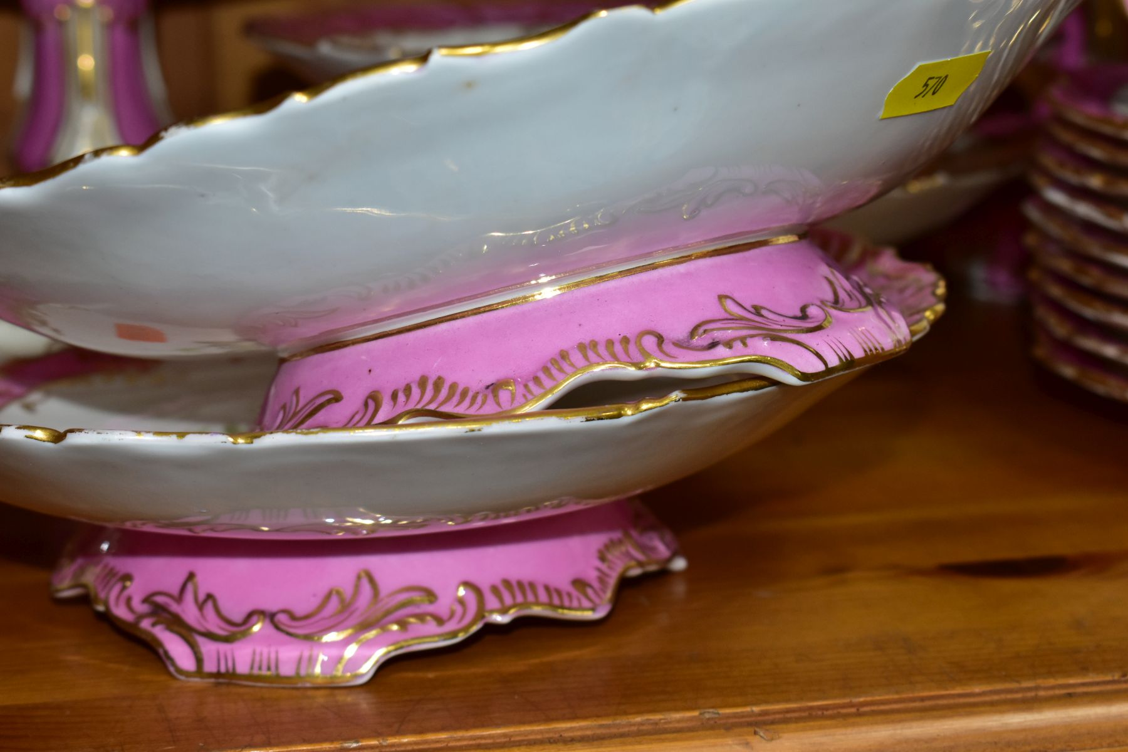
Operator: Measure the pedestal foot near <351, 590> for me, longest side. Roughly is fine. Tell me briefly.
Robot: Lengthwise, the pedestal foot near <351, 590> comes in at around 125 mm.
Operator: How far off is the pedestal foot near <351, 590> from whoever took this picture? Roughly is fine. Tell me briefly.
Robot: The z-distance from the camera to the pedestal foot near <351, 590> is 358 mm.
